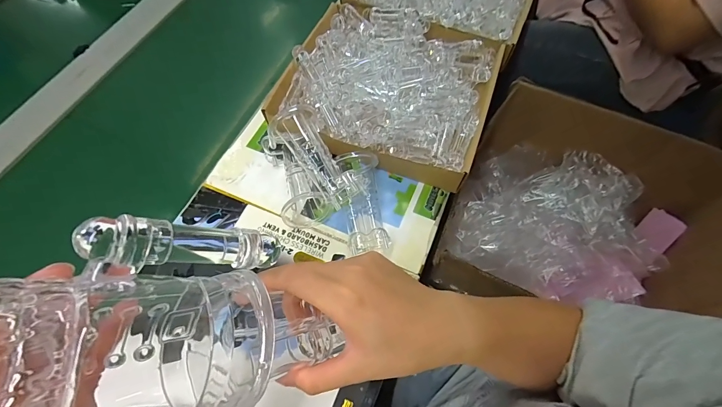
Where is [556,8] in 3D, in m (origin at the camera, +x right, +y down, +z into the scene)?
(0.503, -0.503, 0.848)

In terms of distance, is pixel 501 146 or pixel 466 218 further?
pixel 501 146

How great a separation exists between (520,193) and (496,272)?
21.9cm

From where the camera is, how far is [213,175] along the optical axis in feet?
1.611

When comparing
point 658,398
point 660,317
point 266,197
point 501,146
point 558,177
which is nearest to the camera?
point 658,398

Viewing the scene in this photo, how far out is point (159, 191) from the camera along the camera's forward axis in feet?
2.613

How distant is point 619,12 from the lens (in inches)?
29.21

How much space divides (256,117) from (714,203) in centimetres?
87.1

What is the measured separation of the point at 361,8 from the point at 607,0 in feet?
1.930

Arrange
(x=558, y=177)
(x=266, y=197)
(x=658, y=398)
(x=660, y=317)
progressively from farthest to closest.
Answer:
(x=558, y=177) → (x=266, y=197) → (x=660, y=317) → (x=658, y=398)

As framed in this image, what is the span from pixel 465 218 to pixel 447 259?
0.338 feet

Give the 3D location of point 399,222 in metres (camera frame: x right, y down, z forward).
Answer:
(0.053, 0.026, 0.454)

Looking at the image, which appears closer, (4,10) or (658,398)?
(658,398)

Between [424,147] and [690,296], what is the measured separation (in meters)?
0.759

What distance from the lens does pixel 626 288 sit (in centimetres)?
65.5

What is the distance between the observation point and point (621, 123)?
0.657 m

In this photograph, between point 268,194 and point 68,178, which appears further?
point 68,178

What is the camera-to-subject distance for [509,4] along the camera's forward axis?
58.6 cm

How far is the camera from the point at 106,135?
66.3 centimetres

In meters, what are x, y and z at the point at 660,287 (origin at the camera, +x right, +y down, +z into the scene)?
(0.729, 0.205, 0.801)

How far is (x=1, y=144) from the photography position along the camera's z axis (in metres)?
0.536

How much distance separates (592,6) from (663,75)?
219mm

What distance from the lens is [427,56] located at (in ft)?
1.735
